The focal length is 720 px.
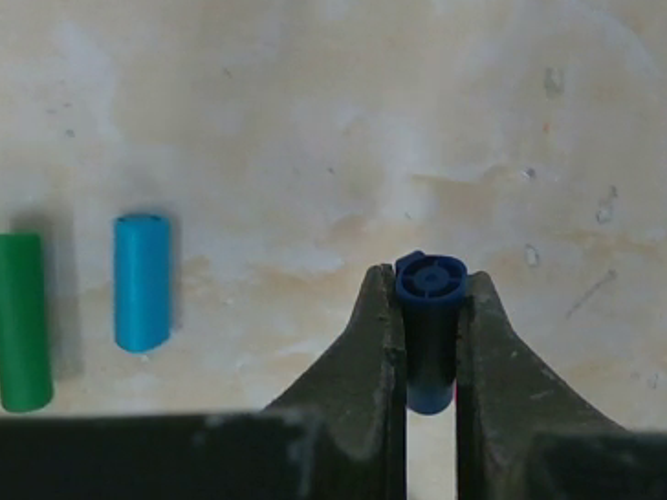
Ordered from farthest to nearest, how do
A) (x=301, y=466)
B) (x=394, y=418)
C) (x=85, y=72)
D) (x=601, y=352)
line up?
(x=601, y=352) → (x=85, y=72) → (x=394, y=418) → (x=301, y=466)

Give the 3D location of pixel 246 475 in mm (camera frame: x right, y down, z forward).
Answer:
(-4, 10, 34)

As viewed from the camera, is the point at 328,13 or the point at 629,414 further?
the point at 629,414

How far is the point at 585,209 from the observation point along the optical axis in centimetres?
18.9

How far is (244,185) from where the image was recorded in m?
0.178

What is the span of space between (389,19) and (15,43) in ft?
0.274

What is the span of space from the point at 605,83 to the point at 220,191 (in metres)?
0.103

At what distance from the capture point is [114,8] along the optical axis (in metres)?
0.164

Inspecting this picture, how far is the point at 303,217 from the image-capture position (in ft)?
0.596

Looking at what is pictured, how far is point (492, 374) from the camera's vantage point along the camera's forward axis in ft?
0.294

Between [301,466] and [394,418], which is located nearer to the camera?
[301,466]

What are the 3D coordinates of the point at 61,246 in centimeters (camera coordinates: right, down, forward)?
(-6.3, -0.1, 17.8)

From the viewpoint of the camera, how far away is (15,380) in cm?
17.2

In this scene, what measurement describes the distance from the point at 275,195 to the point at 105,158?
0.130 ft

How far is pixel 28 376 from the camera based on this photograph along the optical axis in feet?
0.566

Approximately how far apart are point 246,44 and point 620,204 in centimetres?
10.8

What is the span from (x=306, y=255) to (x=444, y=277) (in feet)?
0.192

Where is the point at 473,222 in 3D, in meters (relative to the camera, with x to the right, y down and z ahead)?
(0.037, -0.007, 0.187)

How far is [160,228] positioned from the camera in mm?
172

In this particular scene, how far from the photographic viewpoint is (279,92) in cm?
17.3

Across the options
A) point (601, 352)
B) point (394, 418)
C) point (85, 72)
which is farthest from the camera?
point (601, 352)

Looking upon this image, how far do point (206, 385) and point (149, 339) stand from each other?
0.023 meters
